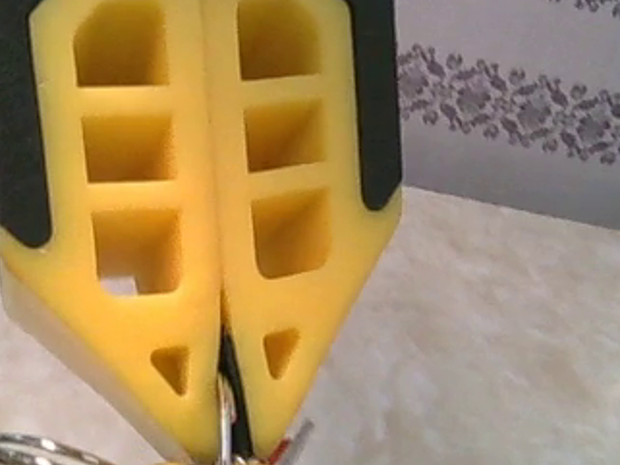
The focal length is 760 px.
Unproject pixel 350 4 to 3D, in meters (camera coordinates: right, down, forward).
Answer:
(0.005, -0.029, 0.097)

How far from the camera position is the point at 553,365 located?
516 millimetres

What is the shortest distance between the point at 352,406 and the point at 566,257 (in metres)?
0.302

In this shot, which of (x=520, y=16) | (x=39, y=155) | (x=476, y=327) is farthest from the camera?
(x=520, y=16)

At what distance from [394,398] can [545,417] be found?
0.312 ft

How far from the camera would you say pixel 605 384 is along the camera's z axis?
0.515 metres

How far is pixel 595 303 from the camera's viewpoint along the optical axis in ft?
1.970

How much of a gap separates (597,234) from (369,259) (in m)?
0.652

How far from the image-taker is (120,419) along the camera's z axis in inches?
14.28

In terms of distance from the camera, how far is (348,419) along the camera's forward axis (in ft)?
1.361

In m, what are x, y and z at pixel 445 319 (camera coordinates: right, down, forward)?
(0.088, 0.058, 0.522)

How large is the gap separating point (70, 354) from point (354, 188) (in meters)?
0.041

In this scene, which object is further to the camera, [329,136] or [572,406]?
[572,406]

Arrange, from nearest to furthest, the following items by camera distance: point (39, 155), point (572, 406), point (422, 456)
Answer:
1. point (39, 155)
2. point (422, 456)
3. point (572, 406)

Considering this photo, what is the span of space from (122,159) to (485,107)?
658 mm

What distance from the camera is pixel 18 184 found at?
0.081 metres

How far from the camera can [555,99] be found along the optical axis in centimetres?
72.0

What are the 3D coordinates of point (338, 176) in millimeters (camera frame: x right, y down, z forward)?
(3, -7, 98)

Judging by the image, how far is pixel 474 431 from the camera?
439mm

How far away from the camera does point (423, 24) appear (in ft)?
2.188

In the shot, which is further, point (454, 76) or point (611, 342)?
point (454, 76)

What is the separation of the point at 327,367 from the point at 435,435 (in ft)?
0.226

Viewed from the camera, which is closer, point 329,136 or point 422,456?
point 329,136
